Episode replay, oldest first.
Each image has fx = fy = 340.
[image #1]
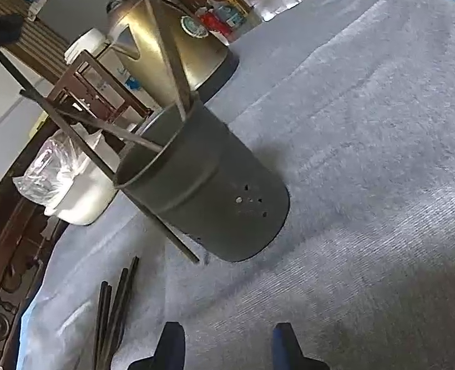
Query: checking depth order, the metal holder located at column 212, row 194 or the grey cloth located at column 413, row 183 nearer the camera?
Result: The grey cloth
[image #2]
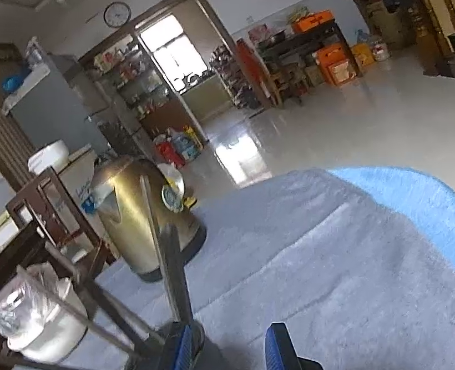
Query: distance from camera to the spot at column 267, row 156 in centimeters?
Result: 282.9 centimetres
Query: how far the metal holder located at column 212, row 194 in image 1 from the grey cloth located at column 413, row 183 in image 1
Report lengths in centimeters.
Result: 11.8 centimetres
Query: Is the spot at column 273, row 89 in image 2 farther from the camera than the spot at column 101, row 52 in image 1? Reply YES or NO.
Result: YES
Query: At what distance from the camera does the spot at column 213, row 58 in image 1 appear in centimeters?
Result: 52.0 centimetres
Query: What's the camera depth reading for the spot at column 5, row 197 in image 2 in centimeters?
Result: 216.6 centimetres
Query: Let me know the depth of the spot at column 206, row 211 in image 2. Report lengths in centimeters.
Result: 73.5 centimetres
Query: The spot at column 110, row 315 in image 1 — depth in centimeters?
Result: 31.6 centimetres
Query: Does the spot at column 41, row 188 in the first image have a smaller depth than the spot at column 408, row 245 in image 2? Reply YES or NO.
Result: NO
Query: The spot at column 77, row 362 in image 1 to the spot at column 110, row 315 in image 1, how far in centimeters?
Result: 7.8 centimetres
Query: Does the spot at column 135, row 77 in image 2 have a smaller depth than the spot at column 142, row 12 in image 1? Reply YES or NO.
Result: NO
